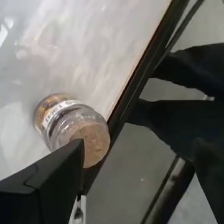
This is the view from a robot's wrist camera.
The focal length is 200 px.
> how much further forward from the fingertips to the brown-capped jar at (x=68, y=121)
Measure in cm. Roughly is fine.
3 cm
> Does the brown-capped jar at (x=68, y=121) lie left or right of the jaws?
left
